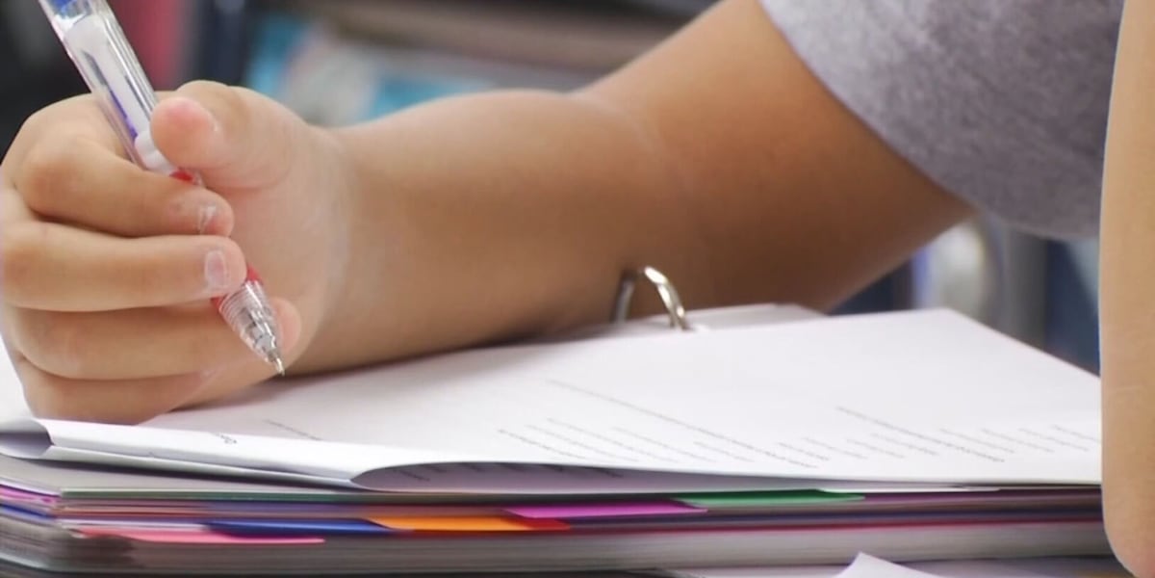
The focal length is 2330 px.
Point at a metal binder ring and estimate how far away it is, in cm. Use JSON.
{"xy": [662, 293], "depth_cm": 80.8}
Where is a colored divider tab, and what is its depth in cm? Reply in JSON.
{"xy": [197, 537], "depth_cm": 55.1}
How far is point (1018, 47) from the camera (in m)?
0.792
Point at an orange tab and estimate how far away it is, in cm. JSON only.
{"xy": [468, 522], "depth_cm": 56.6}
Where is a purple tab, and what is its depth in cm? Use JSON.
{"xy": [603, 509], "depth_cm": 57.4}
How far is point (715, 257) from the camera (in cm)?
86.3
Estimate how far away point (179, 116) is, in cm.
60.2
